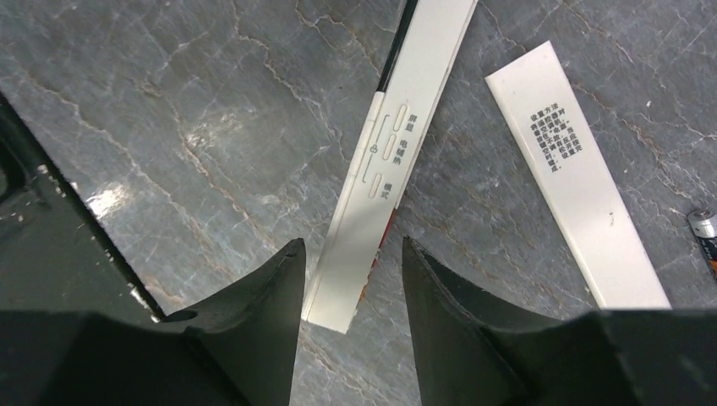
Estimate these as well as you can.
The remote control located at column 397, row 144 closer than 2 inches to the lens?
No
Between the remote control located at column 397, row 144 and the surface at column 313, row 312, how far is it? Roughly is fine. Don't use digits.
Three inches
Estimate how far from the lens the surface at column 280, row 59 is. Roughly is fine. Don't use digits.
Six inches
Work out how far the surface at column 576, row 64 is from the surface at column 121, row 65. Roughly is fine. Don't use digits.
Eight inches
